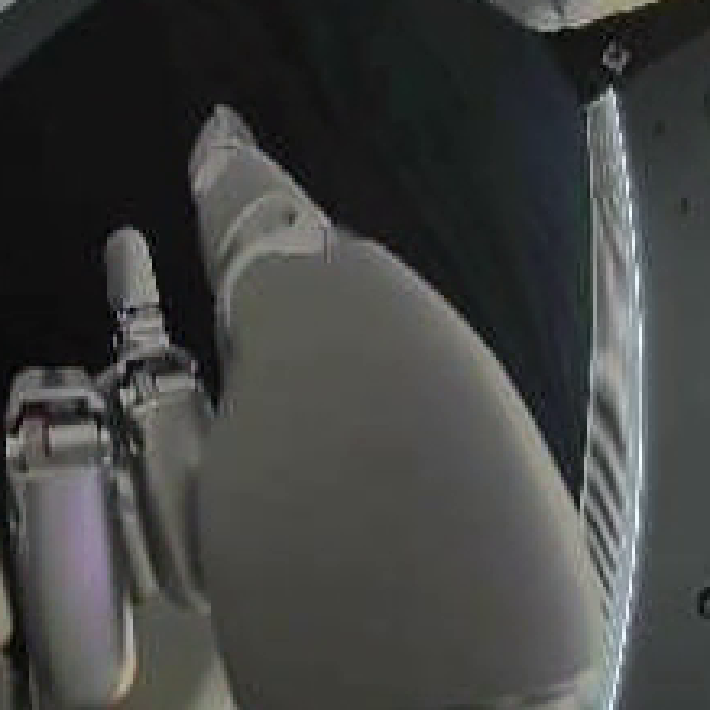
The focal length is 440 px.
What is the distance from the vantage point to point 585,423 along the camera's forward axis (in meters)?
1.594

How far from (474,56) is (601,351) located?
1060 millimetres

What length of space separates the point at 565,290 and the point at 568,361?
24.4cm

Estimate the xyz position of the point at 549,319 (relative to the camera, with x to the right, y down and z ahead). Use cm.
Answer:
(69.4, -9.4, 150.1)

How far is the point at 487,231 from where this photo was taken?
50.05 inches

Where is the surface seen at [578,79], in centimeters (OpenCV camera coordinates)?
(163.3, -147.7, 267.9)

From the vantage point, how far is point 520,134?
165.9 cm

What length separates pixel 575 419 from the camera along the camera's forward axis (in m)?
1.534

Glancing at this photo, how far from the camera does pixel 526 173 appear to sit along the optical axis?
1.610 m

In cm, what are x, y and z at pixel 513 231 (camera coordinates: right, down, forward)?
(53.6, -31.7, 140.8)

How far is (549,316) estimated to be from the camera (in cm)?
150.7

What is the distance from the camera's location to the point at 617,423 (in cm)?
153.4

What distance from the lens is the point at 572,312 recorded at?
5.479 ft

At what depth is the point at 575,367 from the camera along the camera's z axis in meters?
1.601
